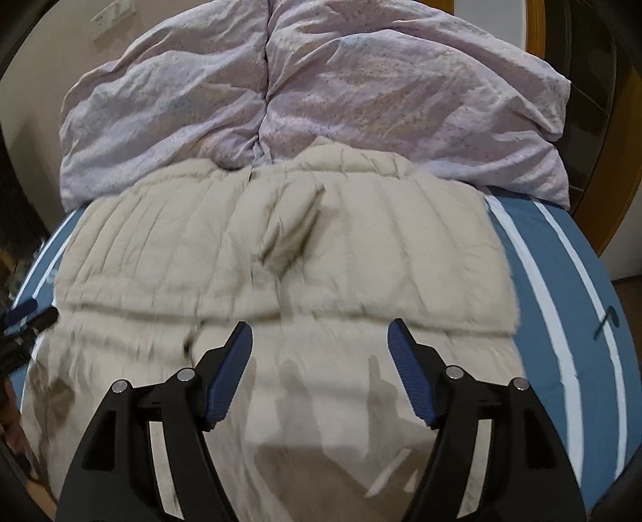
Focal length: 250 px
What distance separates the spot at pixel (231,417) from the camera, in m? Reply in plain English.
0.125m from the camera.
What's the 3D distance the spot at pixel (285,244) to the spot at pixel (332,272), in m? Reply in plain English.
Best guess: 0.043m.
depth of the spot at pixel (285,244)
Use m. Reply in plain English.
That's 0.193m.
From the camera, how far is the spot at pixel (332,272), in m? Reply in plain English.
The camera is 0.191m from the spot at pixel (332,272).
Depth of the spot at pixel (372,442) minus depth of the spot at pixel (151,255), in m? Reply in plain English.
Looks like -0.085m.
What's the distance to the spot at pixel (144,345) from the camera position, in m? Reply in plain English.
0.153m.
